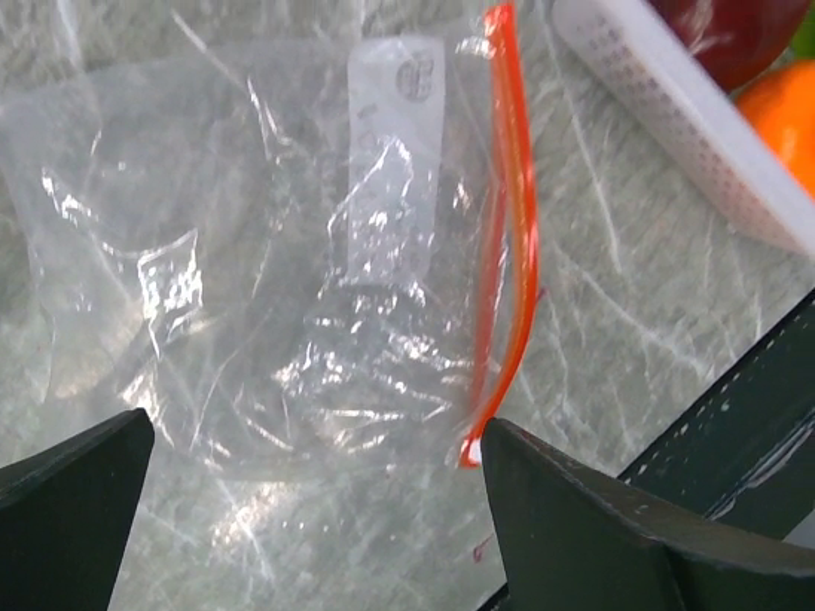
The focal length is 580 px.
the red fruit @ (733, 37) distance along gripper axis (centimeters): 23.4
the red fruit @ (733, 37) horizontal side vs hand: right
